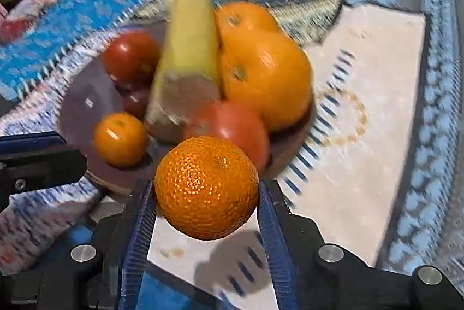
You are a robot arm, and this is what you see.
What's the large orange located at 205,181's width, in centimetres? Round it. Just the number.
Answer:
3
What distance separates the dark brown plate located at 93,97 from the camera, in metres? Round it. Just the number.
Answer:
0.27
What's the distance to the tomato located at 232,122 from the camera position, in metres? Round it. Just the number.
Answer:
0.17
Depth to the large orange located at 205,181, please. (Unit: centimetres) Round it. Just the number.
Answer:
11
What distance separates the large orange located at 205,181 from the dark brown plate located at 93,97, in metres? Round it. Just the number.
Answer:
0.19
